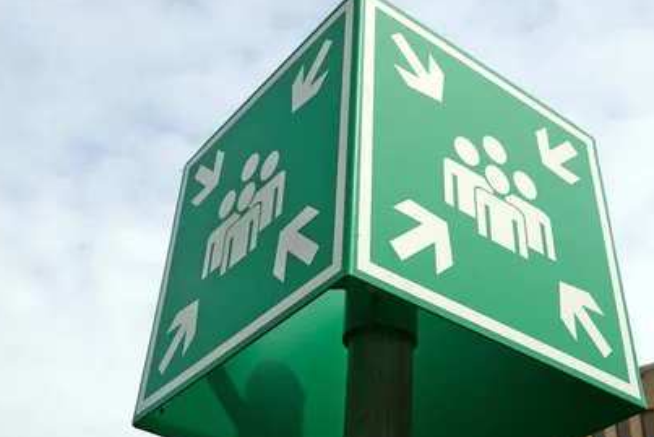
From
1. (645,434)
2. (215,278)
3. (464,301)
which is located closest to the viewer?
(464,301)

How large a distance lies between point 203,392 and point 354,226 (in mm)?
1108

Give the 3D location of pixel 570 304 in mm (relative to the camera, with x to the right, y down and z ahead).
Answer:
(896, 317, 3607)

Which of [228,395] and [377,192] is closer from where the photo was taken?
[377,192]

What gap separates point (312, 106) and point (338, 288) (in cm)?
99

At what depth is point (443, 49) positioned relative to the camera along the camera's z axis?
4100mm

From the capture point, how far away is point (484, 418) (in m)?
3.91

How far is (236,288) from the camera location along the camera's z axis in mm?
3626

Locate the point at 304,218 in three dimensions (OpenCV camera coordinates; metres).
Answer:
(-0.08, 0.00, 3.33)

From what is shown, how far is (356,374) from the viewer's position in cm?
344

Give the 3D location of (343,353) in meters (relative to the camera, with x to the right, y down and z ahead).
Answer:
(0.06, 0.52, 3.83)

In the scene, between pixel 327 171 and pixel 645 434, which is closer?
pixel 327 171

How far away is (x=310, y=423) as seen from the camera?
13.7ft

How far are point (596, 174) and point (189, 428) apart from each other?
208 centimetres

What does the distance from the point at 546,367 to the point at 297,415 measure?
1.17m

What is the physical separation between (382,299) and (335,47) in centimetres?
108

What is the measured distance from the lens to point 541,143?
418cm

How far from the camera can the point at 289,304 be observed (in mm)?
3160

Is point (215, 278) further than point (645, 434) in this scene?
No

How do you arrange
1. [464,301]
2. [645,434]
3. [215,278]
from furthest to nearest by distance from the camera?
[645,434] > [215,278] > [464,301]

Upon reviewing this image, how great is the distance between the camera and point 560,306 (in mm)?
3554

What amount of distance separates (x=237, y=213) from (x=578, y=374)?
145 cm

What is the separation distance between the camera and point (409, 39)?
3.94 m
